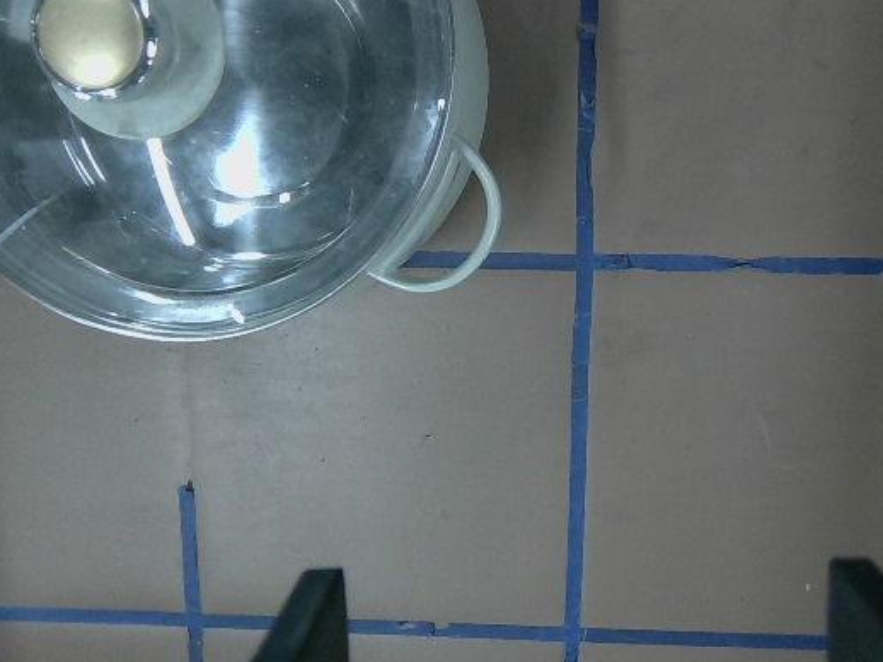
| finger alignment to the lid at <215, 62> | Left by 13 cm and up by 13 cm |
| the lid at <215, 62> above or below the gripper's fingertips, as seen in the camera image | Above |
